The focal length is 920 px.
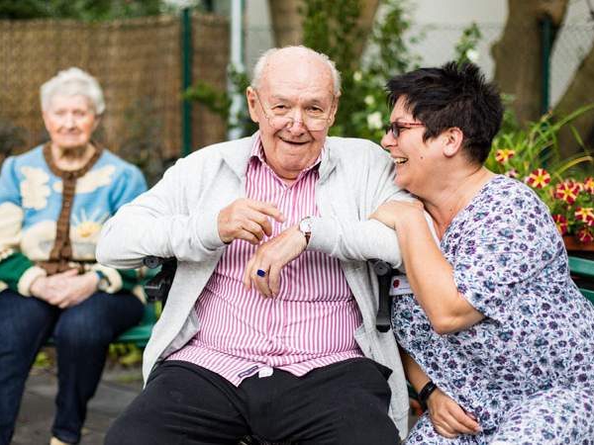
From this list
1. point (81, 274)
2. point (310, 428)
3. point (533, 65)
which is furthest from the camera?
point (533, 65)

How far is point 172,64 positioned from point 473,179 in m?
6.29

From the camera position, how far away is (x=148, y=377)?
3110mm

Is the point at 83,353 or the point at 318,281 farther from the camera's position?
the point at 83,353

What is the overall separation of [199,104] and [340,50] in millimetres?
2299

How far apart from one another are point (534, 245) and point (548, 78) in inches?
219

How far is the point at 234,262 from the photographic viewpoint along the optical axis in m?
3.11

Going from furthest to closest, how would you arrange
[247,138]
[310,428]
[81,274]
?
[81,274], [247,138], [310,428]

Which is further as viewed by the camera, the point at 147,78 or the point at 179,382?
the point at 147,78

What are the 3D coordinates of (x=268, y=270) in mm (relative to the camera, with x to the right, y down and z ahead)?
(-86, 146, 2796)

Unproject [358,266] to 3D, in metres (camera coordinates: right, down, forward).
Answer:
(0.21, 0.15, 3.06)

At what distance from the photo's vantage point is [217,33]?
8691mm

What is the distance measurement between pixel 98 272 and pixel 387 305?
60.2 inches

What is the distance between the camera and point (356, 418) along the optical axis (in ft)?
9.05

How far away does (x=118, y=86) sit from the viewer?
9103 millimetres

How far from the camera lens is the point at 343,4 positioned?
6819mm

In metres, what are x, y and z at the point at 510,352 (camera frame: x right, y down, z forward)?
(0.62, 0.38, 2.71)

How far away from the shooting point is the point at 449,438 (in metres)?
2.87

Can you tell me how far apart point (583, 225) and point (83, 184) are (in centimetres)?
216

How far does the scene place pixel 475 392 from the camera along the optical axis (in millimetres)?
2820

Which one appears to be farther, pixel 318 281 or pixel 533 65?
pixel 533 65

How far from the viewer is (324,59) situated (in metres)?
3.16

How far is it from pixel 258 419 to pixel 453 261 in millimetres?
776
